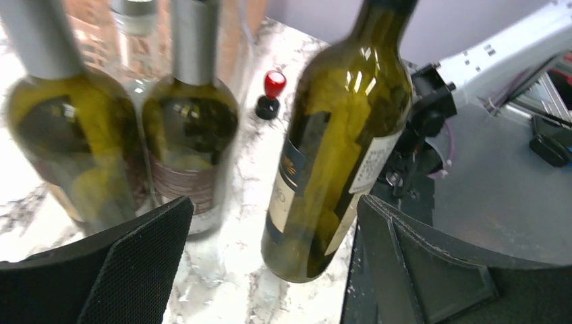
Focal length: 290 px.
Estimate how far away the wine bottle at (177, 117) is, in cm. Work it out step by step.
Actual size ≈ 6.5 cm
Edge pixels: (142, 117), (237, 117)
Apparent size = 237 - 142 = 95 px
Distance from the camera = focal length · actual size / apparent size = 290 · 6.5 / 95 = 19.8 cm
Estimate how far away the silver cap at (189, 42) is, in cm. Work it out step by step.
Actual size ≈ 2.4 cm
Edge pixels: (173, 42), (216, 42)
Apparent size = 216 - 173 = 43 px
Distance from the camera = focal length · actual size / apparent size = 290 · 2.4 / 43 = 16.2 cm
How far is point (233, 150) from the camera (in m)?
0.243
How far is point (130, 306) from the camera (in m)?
0.091
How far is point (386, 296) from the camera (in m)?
0.113
